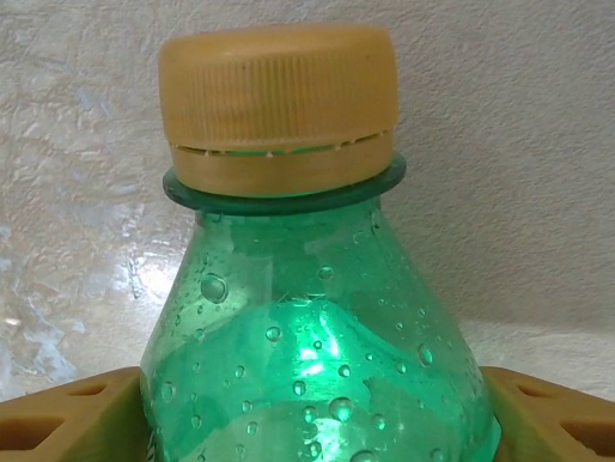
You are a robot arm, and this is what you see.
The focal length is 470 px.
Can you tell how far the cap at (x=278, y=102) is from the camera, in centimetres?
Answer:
~5.7 centimetres
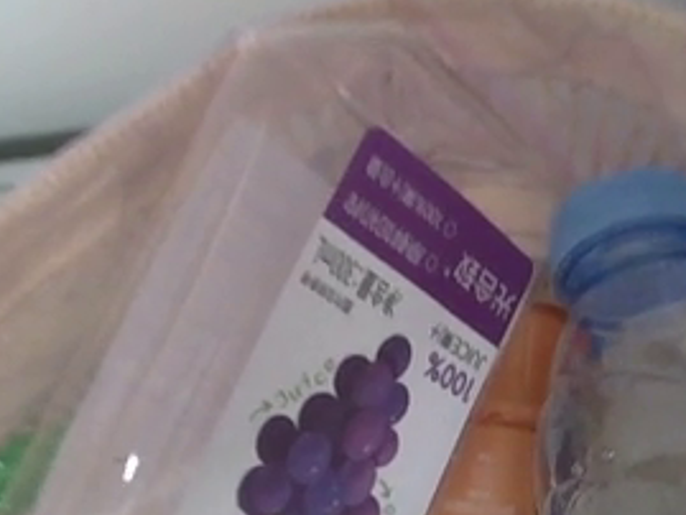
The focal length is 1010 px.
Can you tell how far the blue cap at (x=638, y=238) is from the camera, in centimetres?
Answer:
~19.1 centimetres
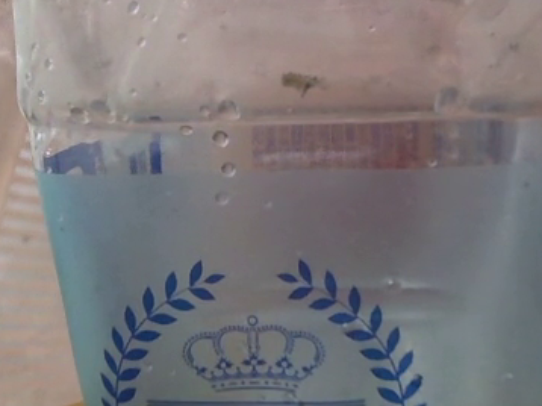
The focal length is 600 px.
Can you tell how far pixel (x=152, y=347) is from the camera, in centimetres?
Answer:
~5.5 centimetres
